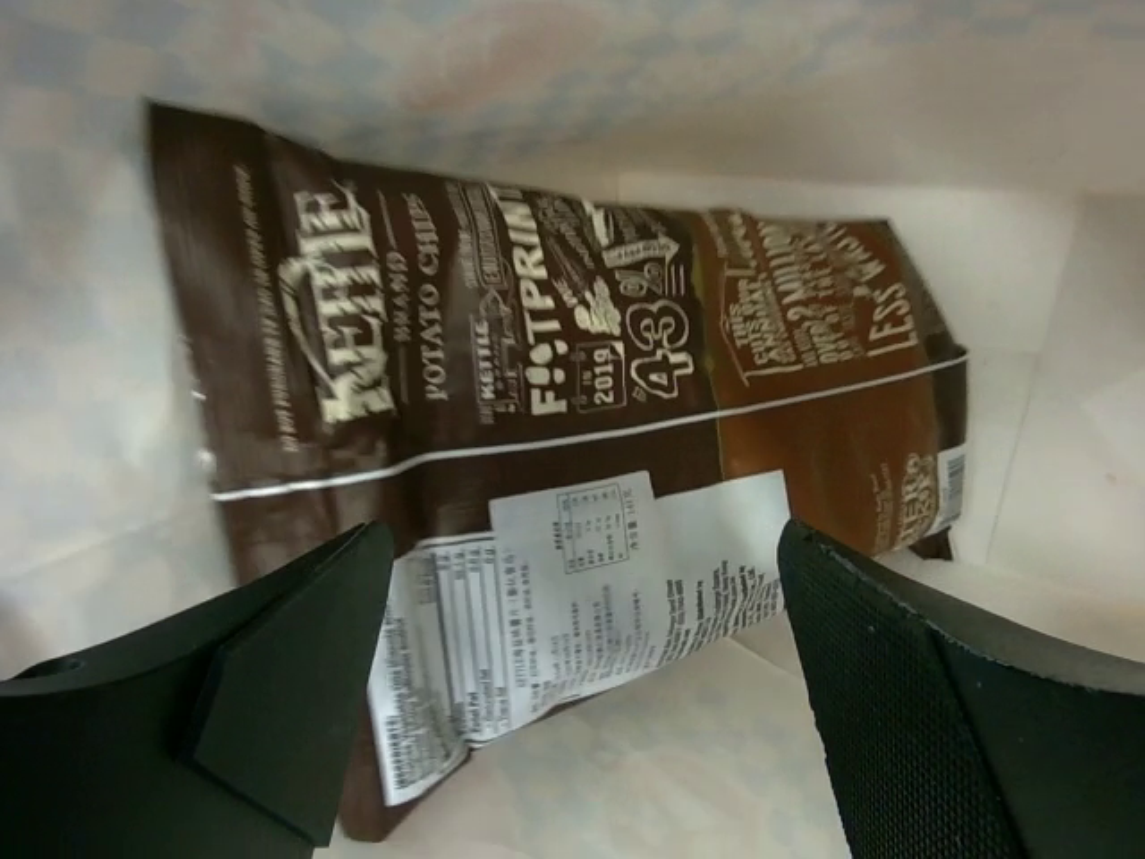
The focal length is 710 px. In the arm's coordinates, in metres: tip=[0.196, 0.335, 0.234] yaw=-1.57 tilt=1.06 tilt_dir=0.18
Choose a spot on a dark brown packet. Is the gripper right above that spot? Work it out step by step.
Dark brown packet: at (539, 342)
Where the gripper would land: (638, 531)
Gap right in the image ≈ -0.021 m
Gap up in the image ≈ 0.050 m
Image right, in the arm's axes = (cos(yaw), sin(yaw)) = (cos(-1.57), sin(-1.57)) = (0.001, -1.000)
Image up, in the arm's axes = (-sin(yaw), cos(yaw)) = (1.000, 0.001)
Move = gap right · image right + gap up · image up = -0.021 · (0.001, -1.000) + 0.050 · (1.000, 0.001) = (0.050, 0.021) m
Target = tip + move = (0.196, 0.335) + (0.050, 0.021) = (0.246, 0.356) m
Length of the move = √(0.050² + 0.021²) = 0.054 m
Lined up (within 0.02 m)? 0.054 ≥ 0.02, so no
